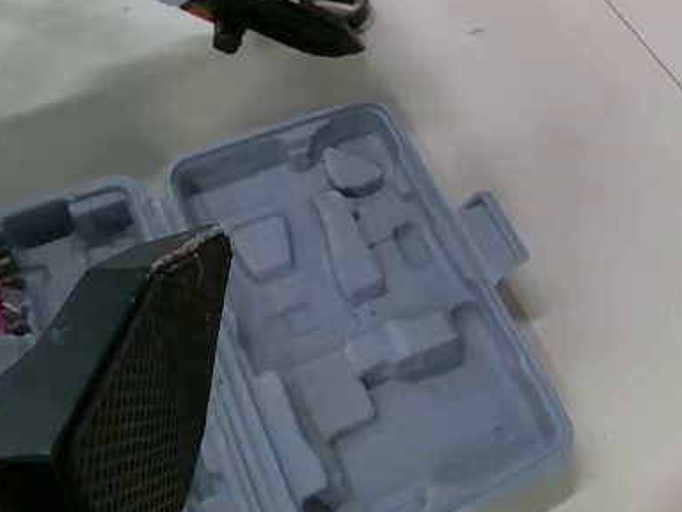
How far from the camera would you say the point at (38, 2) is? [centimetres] 41.1 centimetres
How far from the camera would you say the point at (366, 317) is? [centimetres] 32.4 centimetres
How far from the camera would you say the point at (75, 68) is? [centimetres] 38.9 centimetres
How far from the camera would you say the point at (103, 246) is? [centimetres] 33.6 centimetres
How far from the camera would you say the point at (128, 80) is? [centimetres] 38.7 centimetres
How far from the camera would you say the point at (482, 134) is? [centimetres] 38.4 centimetres
